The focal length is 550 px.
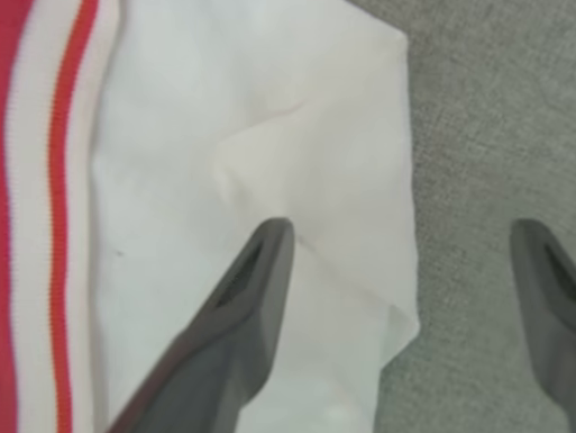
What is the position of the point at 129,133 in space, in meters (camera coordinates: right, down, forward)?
(-0.033, -0.018, 0.125)

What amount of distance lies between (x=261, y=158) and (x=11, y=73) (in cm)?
5.2

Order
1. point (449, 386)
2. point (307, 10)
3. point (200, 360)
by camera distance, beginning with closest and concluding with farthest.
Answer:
1. point (200, 360)
2. point (307, 10)
3. point (449, 386)

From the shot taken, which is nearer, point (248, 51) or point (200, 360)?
point (200, 360)

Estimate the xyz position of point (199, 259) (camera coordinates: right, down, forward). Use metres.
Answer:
(-0.019, 0.009, 0.130)

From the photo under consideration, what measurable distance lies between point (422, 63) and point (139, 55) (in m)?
0.062

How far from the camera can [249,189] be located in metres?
0.126

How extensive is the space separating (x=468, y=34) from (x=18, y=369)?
0.129 m

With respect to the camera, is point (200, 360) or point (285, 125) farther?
point (285, 125)

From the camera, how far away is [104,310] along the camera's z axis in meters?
0.135

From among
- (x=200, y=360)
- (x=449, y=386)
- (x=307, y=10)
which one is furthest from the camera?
(x=449, y=386)

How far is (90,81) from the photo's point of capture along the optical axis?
12.1 centimetres

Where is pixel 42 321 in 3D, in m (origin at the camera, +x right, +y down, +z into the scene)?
(-0.054, 0.023, 0.134)

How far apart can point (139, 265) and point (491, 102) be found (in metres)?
0.090

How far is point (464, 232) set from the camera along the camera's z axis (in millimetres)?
132

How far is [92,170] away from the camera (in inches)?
5.00

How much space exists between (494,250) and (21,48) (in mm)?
114

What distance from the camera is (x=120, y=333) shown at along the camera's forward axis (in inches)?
5.33

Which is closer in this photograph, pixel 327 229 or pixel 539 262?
pixel 539 262

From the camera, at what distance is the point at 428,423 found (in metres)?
0.143

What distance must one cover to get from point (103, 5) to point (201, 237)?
2.03 inches

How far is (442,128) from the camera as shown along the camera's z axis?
12.7 cm

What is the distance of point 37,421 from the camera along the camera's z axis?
140mm
